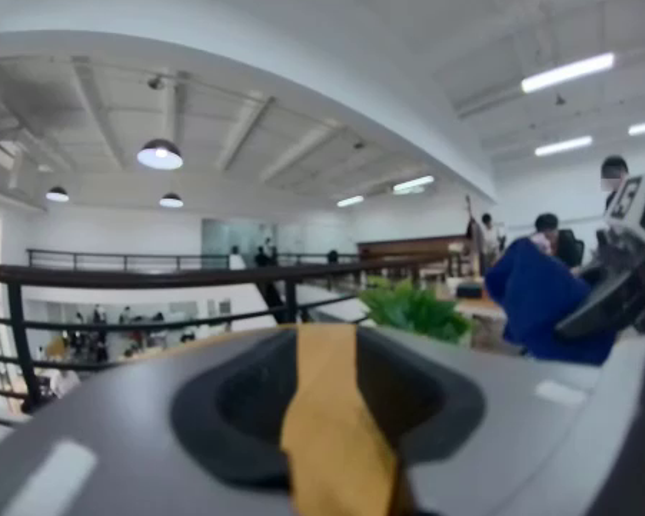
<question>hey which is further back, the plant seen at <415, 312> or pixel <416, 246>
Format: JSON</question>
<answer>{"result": "pixel <416, 246>"}</answer>
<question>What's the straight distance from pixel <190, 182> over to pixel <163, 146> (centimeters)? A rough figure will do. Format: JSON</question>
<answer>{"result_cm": 444}</answer>
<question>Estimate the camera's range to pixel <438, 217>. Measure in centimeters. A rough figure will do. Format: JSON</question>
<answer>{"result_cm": 593}</answer>
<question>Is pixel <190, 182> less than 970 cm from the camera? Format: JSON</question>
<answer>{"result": true}</answer>
